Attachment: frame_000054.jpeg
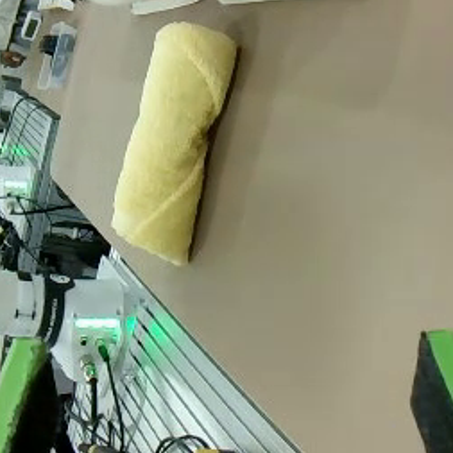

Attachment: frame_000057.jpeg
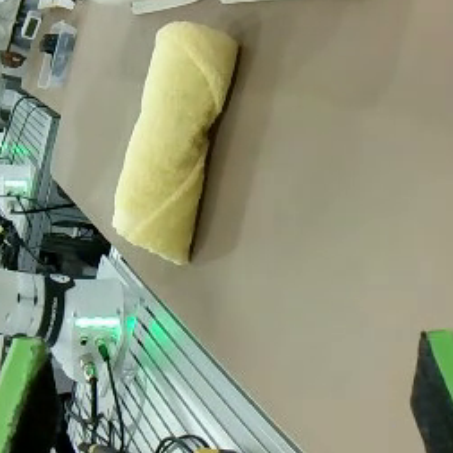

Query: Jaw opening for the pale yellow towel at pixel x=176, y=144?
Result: Approximately 2.8 in.
